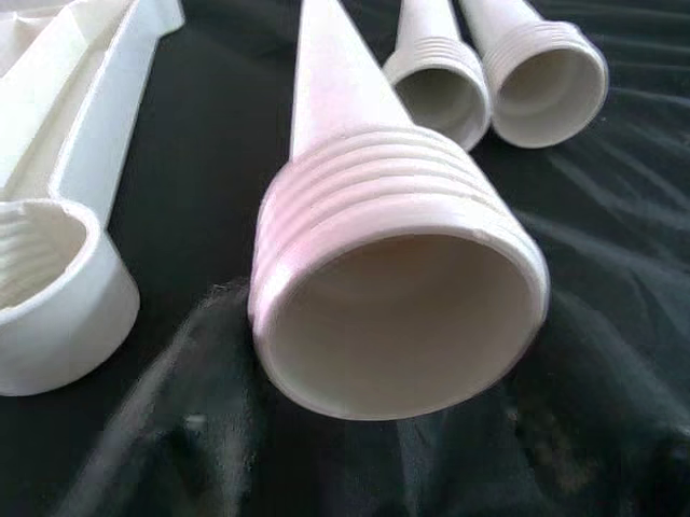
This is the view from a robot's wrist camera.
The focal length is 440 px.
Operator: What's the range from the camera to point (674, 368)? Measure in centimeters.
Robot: 14.7 centimeters.
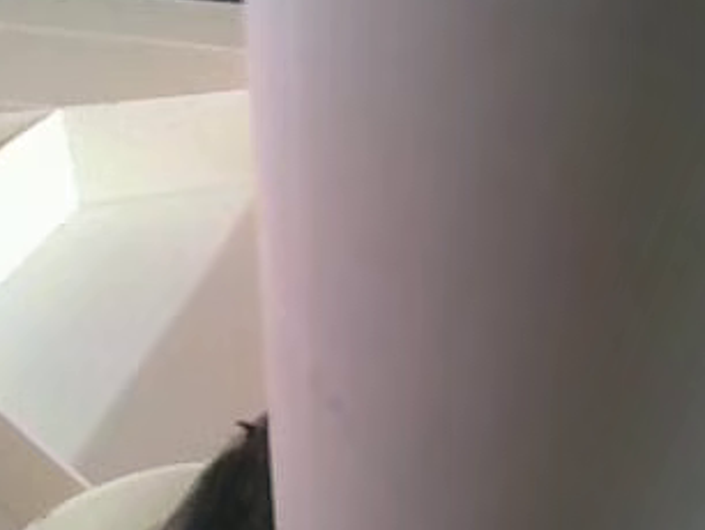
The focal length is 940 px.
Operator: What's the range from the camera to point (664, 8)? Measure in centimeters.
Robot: 4.2 centimeters.
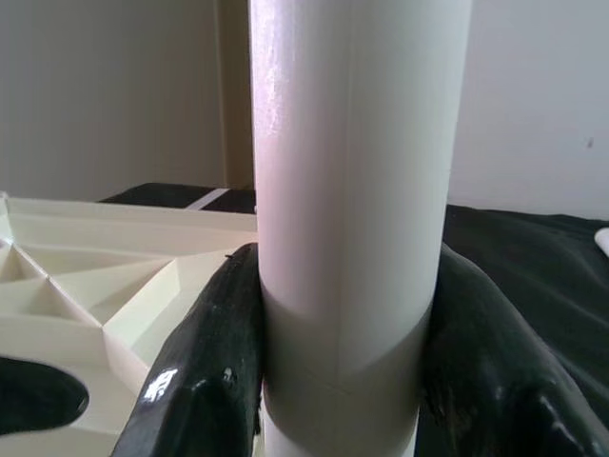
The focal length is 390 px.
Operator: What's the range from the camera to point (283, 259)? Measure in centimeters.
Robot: 6.5 centimeters.
